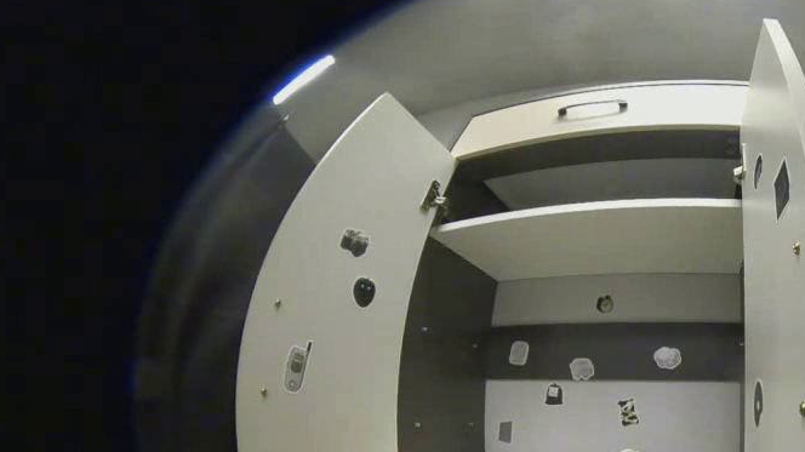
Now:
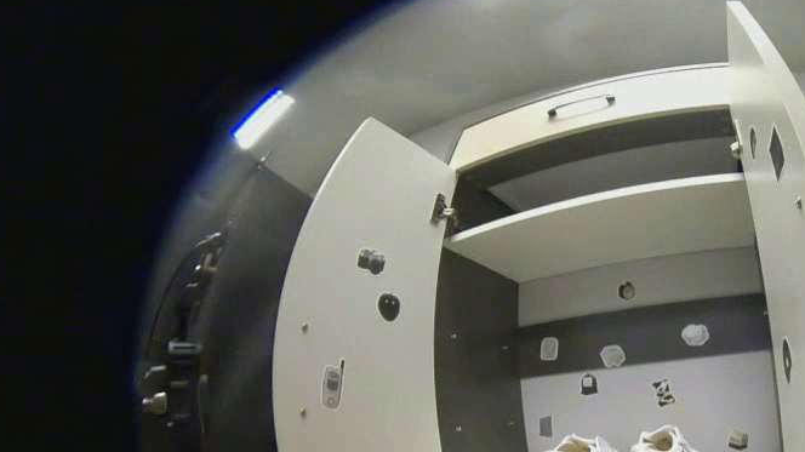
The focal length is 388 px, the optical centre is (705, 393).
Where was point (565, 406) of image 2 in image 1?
[528, 413]
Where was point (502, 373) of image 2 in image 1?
[468, 372]
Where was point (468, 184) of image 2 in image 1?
[465, 174]
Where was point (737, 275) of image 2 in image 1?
[717, 302]
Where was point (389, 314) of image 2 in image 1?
[363, 299]
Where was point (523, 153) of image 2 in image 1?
[526, 149]
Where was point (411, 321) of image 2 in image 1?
[384, 309]
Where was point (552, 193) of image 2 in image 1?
[547, 194]
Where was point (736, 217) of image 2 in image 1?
[726, 243]
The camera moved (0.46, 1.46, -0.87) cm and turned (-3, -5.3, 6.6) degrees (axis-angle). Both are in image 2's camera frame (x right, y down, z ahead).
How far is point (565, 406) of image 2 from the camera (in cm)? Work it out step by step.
In image 1: (528, 413)
Lens distortion: too large to triangulate
Estimated depth ~ 72.2 cm
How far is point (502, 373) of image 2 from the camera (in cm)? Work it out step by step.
In image 1: (468, 372)
Lens distortion: too large to triangulate
Estimated depth ~ 66.0 cm
